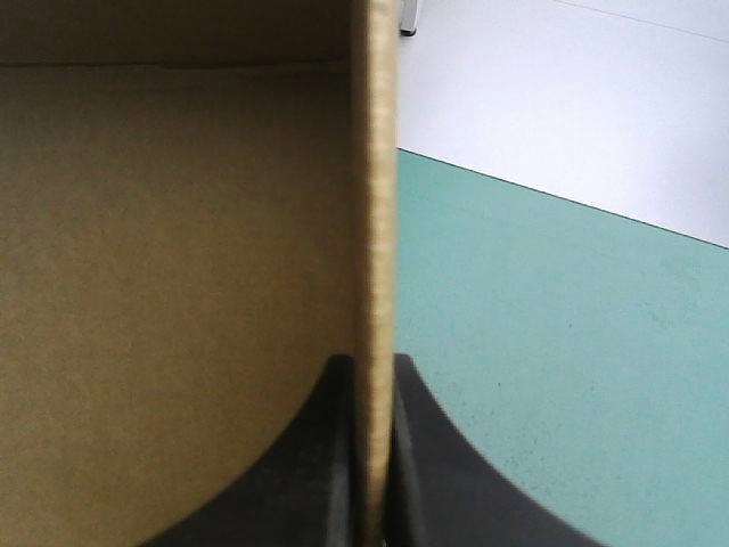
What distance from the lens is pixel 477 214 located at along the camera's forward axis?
56.4 centimetres

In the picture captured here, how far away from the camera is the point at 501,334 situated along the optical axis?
0.493 meters

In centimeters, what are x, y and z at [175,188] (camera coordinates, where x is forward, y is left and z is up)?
(17.9, 5.9, 1.9)

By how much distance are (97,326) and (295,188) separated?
79 millimetres

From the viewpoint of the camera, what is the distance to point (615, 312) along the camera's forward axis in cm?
51.0

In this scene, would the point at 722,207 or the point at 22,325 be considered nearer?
the point at 22,325

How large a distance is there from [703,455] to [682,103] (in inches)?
16.68

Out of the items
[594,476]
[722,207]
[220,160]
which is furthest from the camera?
[722,207]

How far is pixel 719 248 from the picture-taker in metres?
0.552

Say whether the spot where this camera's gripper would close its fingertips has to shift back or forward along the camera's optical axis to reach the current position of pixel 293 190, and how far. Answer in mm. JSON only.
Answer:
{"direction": "forward", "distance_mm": 53}

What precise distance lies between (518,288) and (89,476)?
0.407 meters

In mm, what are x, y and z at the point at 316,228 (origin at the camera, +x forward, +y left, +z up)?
(176, 15, 6)

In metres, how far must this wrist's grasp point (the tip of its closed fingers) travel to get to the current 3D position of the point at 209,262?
0.081

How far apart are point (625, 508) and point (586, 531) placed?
3.7 cm

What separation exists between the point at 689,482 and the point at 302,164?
0.424 m

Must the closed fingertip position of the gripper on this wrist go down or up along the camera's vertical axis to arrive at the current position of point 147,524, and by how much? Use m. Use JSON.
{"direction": "down", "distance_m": 0.059}

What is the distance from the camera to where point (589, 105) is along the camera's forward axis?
66.7 cm

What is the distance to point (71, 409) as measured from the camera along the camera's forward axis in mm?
187

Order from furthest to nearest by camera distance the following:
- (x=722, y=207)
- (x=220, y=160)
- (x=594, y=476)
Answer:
(x=722, y=207) → (x=594, y=476) → (x=220, y=160)

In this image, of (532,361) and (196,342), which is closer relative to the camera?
(196,342)

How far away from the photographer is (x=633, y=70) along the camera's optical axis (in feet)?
2.314

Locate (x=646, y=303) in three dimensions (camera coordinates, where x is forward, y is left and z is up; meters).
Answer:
(0.516, -0.258, -0.052)

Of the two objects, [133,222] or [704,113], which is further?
[704,113]

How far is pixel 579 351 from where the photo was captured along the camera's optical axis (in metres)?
0.488

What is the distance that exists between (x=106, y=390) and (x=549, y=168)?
20.80 inches

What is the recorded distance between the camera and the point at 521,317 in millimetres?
503

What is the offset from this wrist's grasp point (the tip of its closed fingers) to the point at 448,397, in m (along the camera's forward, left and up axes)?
(0.338, -0.068, -0.090)
